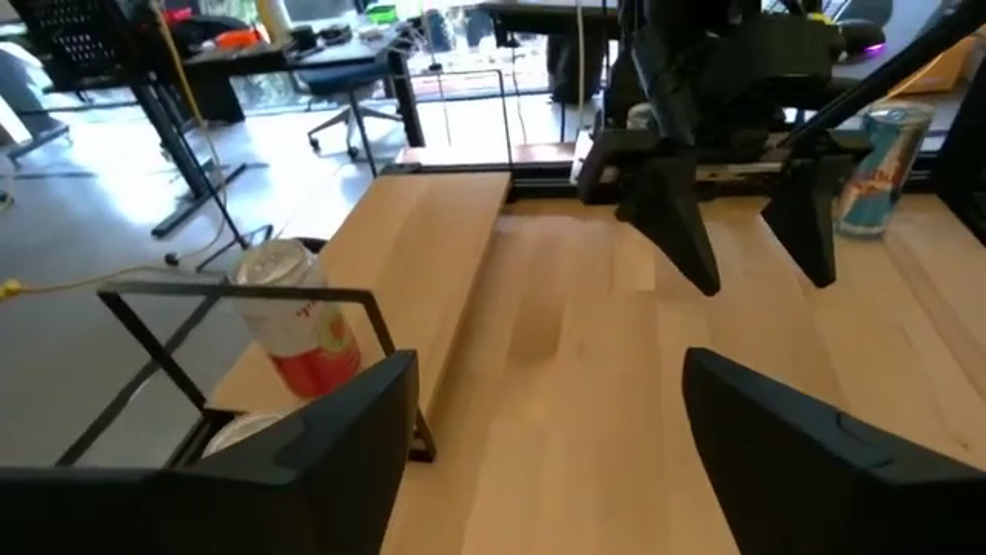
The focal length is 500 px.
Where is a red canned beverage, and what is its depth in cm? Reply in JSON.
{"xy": [299, 329], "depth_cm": 35.2}
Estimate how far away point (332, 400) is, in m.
0.078
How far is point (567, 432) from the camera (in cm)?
40.5
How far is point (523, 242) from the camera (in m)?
0.612
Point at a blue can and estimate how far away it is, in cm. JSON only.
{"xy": [898, 121], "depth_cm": 45.9}
